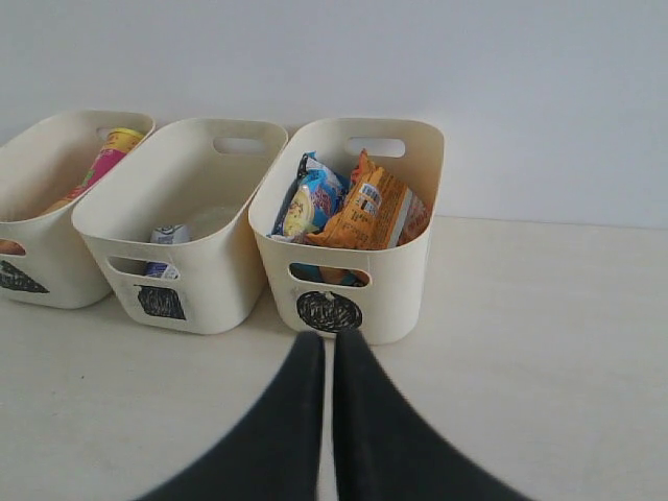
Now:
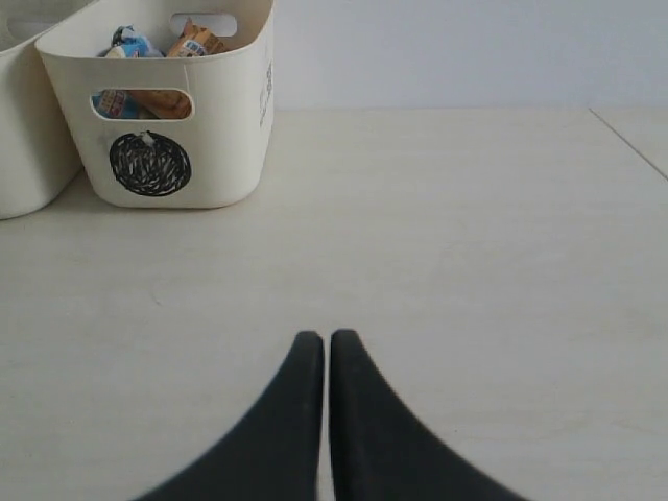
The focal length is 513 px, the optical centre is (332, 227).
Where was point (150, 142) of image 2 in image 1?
[331, 298]
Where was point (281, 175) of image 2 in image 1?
[438, 307]
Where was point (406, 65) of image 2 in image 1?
[573, 186]
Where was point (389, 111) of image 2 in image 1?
[550, 224]
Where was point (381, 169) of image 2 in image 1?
[538, 311]
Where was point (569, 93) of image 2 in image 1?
out of view
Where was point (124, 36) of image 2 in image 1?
[308, 167]
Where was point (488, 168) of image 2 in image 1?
[656, 323]
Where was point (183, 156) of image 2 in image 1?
[356, 310]
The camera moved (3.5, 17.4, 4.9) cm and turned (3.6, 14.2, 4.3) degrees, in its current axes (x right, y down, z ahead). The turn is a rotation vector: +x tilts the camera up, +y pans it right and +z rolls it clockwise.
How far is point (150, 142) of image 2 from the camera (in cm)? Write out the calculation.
Match in image 1: (331, 298)
Lens distortion: small
With the camera's turn undone = (331, 298) rotated by (-3.6, -14.2, -4.3) degrees = (207, 339)
Parallax in y = 339 - 142 = 197 px
Pixels from centre = 339 - 227 = 112 px
Depth = (focal length * move down - pixels from centre * move ahead) / parallax = (513 * 17.4 - 112 * 4.9) / 197 = (8926.2 - 548.8) / 197 = 8377.4 / 197 = 42.5 cm
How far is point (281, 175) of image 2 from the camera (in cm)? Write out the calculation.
Match in image 1: (438, 307)
Lens distortion: small
With the camera's turn undone = (438, 307) rotated by (-3.6, -14.2, -4.3) degrees = (317, 335)
Parallax in y = 335 - 175 = 160 px
Pixels from centre = 335 - 227 = 108 px
Depth = (focal length * move down - pixels from centre * move ahead) / parallax = (513 * 17.4 - 108 * 4.9) / 160 = (8926.2 - 529.2) / 160 = 8397 / 160 = 52.5 cm
